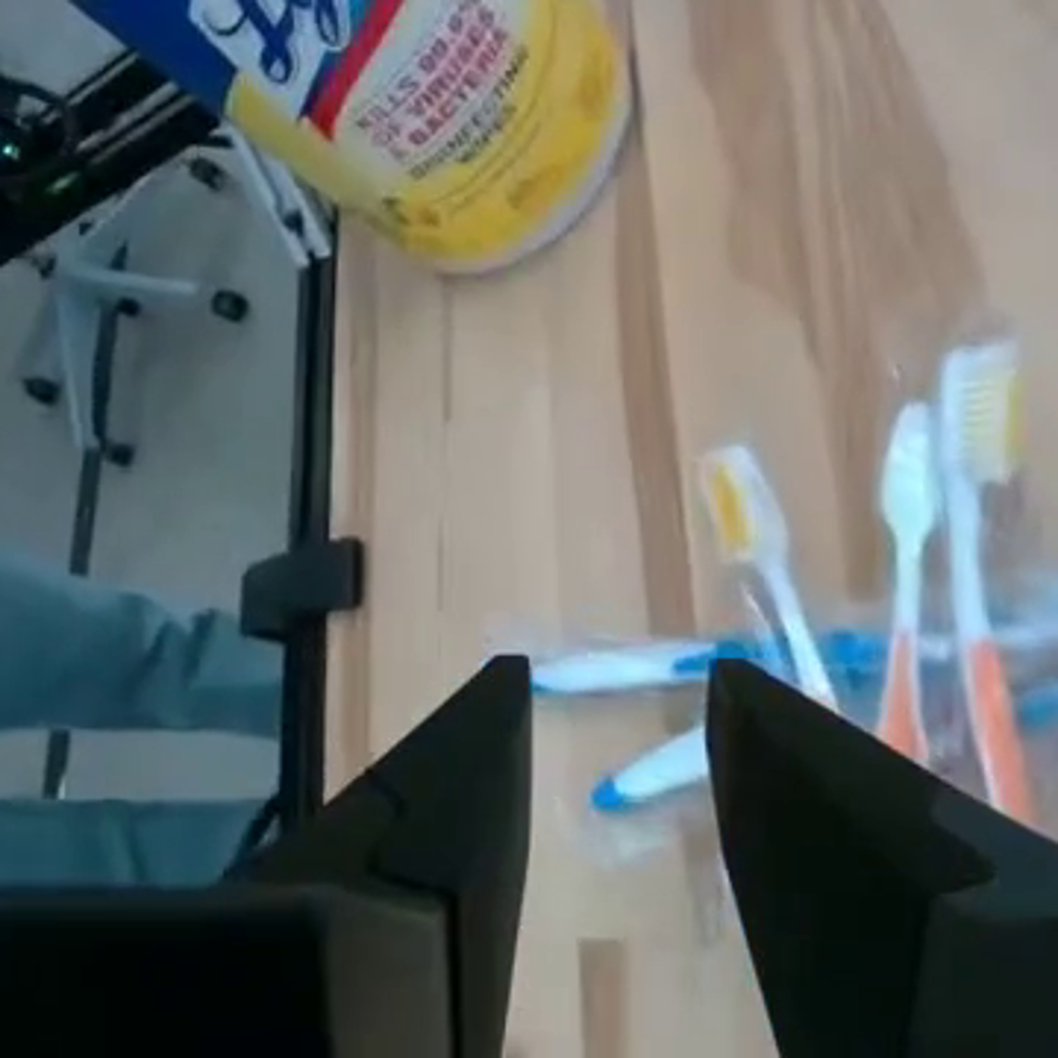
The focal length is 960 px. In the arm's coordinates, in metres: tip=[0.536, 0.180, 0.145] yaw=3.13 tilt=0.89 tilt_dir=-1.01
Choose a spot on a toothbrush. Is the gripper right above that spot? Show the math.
Toothbrush: at (983, 368)
Spot straight below the gripper: (923, 789)
Error right in the picture ≈ 0.032 m
Error up in the picture ≈ 0.084 m
Picture right, in the arm's axes = (cos(yaw), sin(yaw)) = (cos(3.13), sin(3.13)) = (-1.000, 0.012)
Picture up, in the arm's axes = (-sin(yaw), cos(yaw)) = (-0.012, -1.000)
Move = error right × picture right + error up × picture up = 0.032 × (-1.000, 0.012) + 0.084 × (-0.012, -1.000) = (-0.033, -0.084) m
Target = tip + move = (0.536, 0.180) + (-0.033, -0.084) = (0.503, 0.096) m
Distance to move = √((-0.033)² + (-0.084)²) = 0.090 m
Lined up (within 0.02 m)? 0.090 ≥ 0.02, so no
